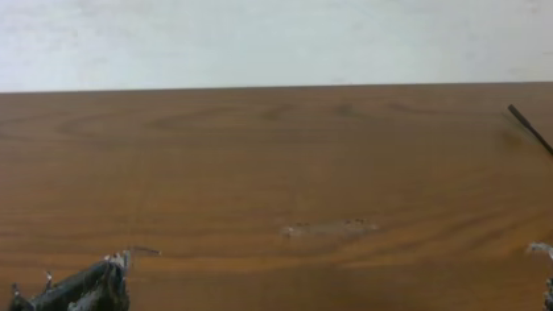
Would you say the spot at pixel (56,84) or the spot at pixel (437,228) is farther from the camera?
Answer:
spot at pixel (56,84)
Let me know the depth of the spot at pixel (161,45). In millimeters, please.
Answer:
597
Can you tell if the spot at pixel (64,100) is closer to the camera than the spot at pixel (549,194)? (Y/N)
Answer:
N.
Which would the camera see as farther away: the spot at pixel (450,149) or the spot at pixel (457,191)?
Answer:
spot at pixel (450,149)
